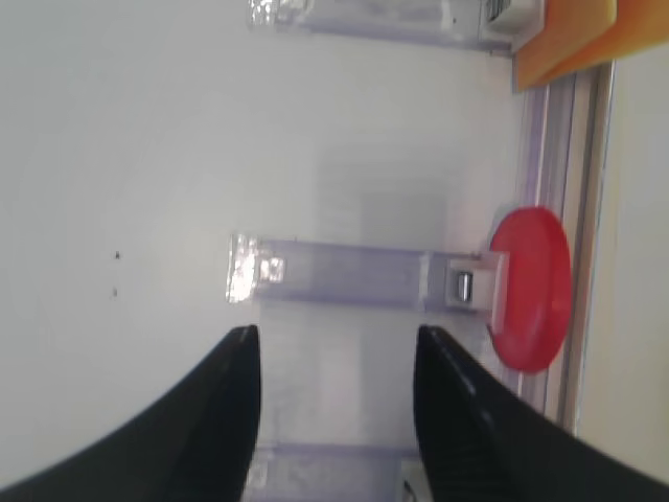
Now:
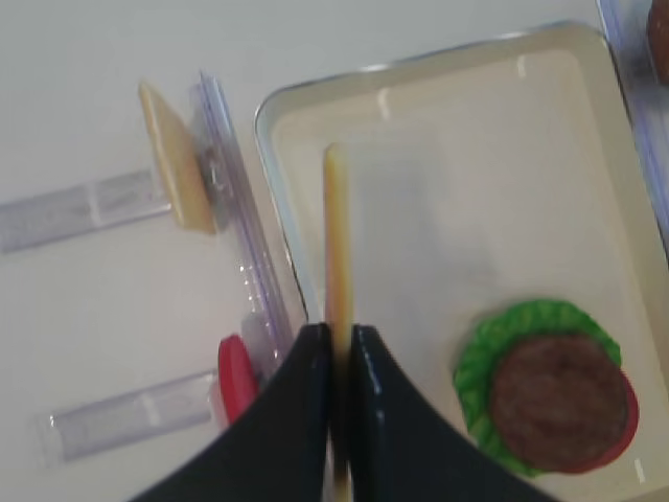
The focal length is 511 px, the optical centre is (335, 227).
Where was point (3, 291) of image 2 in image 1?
[249, 70]
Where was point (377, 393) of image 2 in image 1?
on the gripper
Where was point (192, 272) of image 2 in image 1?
[471, 128]
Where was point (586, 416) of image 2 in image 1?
out of view
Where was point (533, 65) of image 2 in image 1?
out of view
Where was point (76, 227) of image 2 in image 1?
[359, 26]
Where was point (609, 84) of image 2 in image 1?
out of view
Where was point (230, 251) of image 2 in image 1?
[522, 119]
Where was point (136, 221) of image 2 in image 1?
[429, 44]
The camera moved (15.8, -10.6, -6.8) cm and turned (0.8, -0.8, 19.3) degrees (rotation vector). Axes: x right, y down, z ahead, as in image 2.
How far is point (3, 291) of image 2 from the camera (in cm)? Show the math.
Same point in image 1: (249, 70)
Lens distortion: small
Corrected for the turn = (249, 70) rotated by (-0.8, 0.8, -19.3) degrees = (211, 114)
Shift in x = 211 - 3 = 208 px
Pixels from centre = 211 - 335 = -124 px
Depth = (focal length · move right - pixels from centre · move ahead) / shift = (511 · 15.8 - (-124) · (-6.8)) / 208 = (8073.8 - 843.2) / 208 = 7230.6 / 208 = 34.8 cm
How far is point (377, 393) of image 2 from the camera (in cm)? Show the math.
Same point in image 1: it moves with the camera, so can't triangulate
Depth ≈ 8.6 cm
